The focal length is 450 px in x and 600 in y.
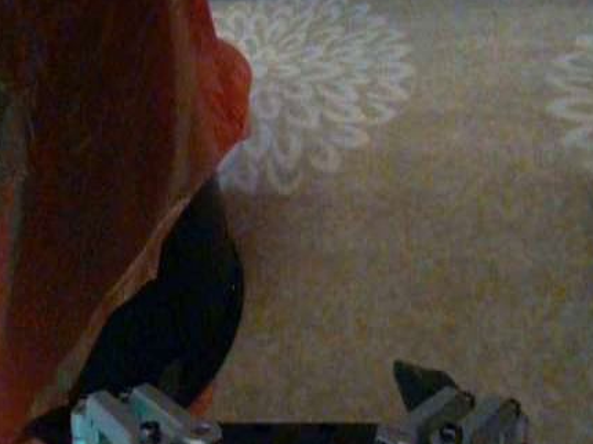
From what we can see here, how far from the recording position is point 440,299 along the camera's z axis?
15.70 inches

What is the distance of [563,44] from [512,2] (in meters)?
0.117

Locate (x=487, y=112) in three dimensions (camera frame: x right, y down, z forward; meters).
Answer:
(0.223, -0.097, 0.548)

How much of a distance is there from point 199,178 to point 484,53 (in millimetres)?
482

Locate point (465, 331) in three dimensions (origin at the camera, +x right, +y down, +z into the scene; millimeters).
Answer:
(136, 67, 377)

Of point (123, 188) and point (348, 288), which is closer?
point (123, 188)

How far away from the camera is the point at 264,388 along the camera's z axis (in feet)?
1.201

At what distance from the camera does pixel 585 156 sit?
48.2cm

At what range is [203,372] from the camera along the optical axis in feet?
1.211

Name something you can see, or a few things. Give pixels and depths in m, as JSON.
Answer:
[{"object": "bag", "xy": [22, 162], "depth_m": 0.220}, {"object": "black bin wall", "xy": [186, 301], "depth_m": 0.346}]

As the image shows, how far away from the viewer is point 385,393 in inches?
13.88

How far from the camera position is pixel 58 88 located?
0.726 ft

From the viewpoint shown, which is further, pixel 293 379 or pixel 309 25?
pixel 309 25

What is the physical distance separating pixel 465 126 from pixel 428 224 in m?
0.137

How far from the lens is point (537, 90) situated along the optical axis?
56.2 centimetres

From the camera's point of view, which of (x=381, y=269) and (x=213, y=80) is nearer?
(x=213, y=80)

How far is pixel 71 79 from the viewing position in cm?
22.5

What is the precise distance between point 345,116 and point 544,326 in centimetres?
29.9
